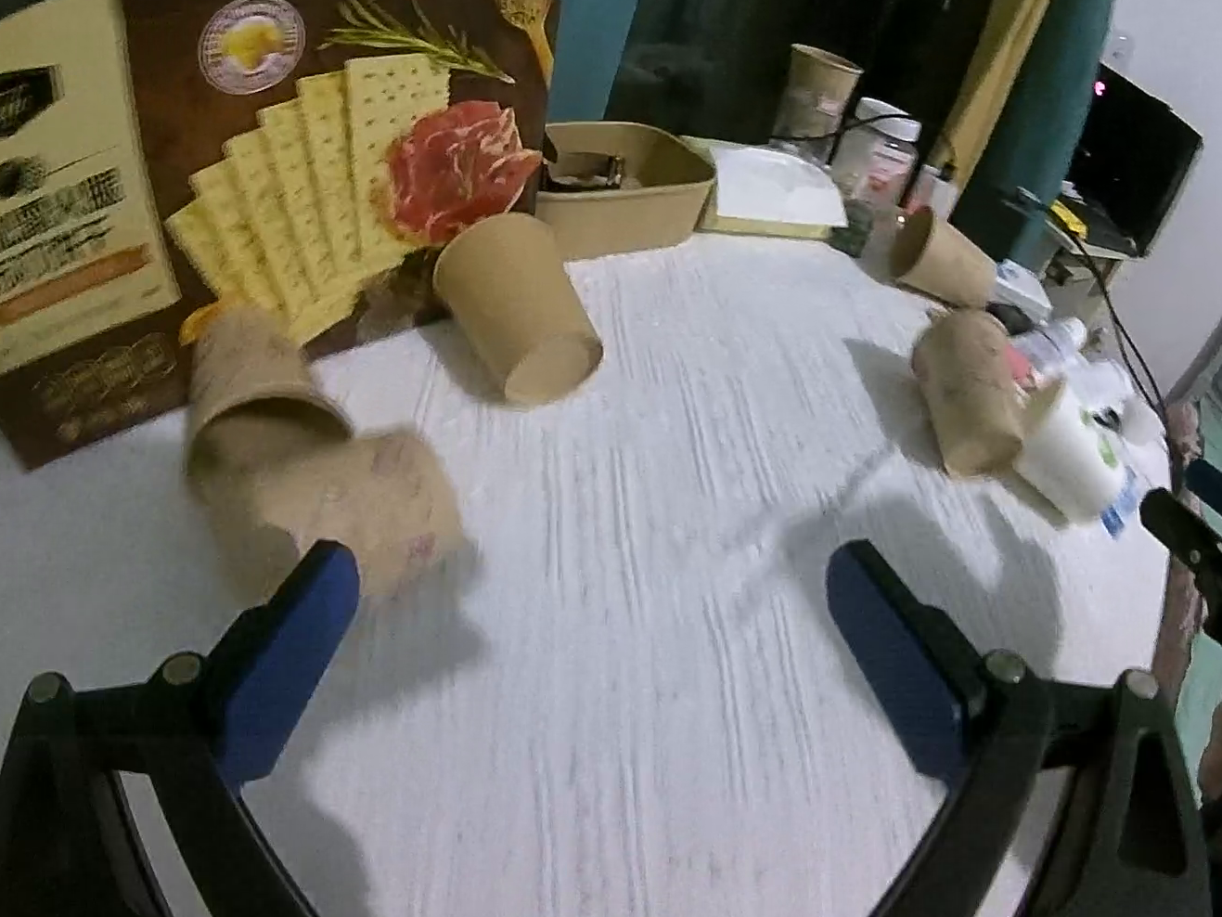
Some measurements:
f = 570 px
real length of the brown cup seen at (501, 278) = 9.8 cm
width of the brown cup seen at (501, 278) in scene = 5.8 cm
range to the brown cup seen at (501, 278) = 27.0 cm
